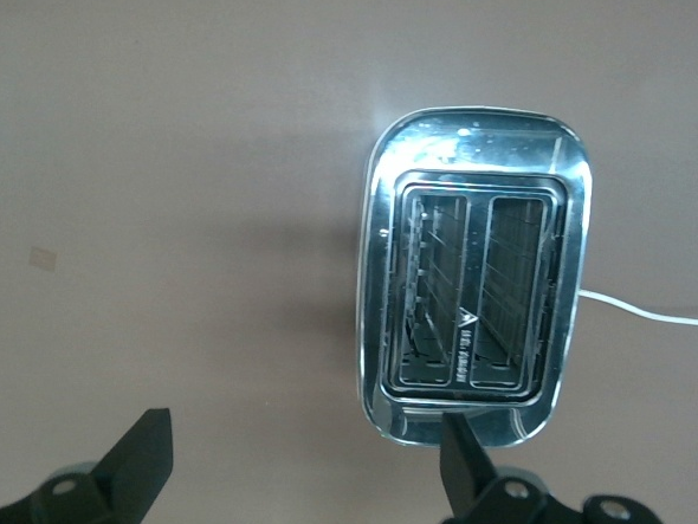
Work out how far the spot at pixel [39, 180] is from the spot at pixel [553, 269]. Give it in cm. 51.3 centimetres
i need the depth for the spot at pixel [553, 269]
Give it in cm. 32.4 centimetres
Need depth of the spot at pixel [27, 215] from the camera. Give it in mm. 492 millimetres
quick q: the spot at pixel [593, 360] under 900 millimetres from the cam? Yes
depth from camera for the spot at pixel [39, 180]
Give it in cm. 48.4 centimetres
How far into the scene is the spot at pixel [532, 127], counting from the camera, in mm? 301 millimetres
